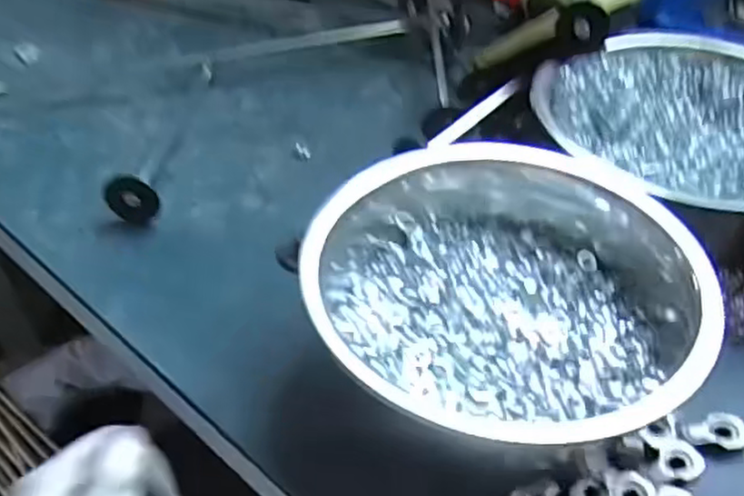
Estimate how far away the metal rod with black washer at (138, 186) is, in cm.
51.0
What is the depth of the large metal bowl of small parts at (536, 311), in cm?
36.1
